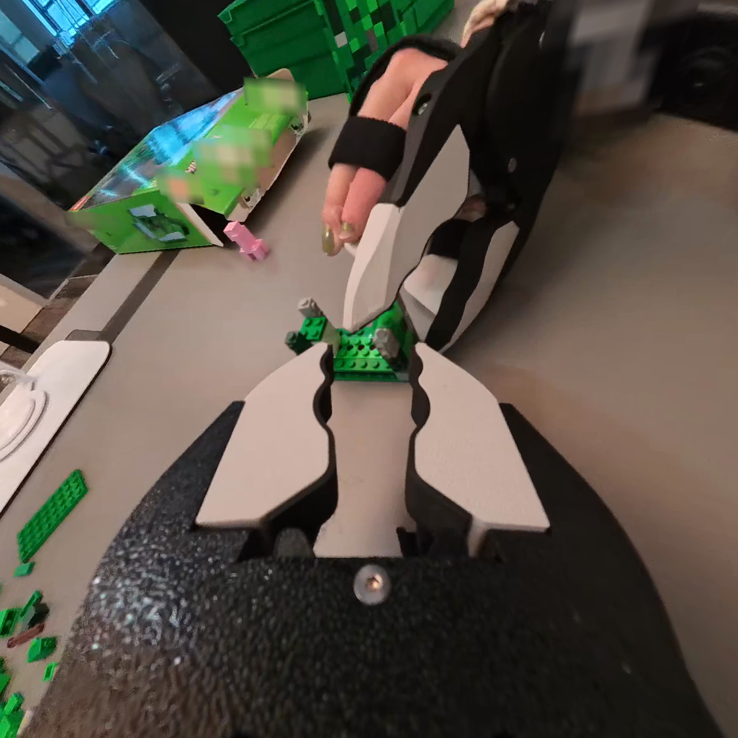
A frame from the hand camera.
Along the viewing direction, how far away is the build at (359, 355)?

19.0 centimeters

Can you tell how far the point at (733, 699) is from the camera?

9.5 centimeters

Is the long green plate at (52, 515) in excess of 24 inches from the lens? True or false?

false

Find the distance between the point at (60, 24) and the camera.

322.5 centimeters

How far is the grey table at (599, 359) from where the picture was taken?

15.6 centimeters

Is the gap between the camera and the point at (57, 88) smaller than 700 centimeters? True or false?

true

